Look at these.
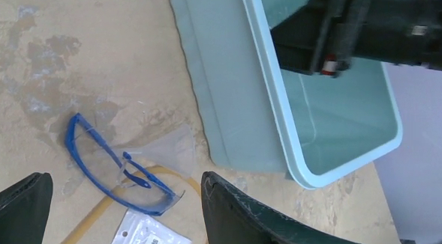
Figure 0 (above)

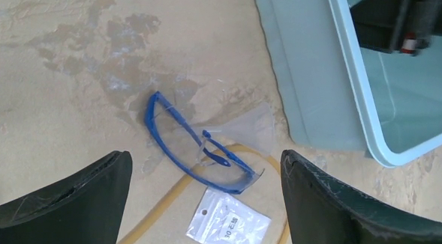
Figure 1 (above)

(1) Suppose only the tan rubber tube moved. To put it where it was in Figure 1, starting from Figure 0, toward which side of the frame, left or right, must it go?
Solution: Right.
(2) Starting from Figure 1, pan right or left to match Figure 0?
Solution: Right.
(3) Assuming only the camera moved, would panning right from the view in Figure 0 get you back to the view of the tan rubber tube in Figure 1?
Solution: No.
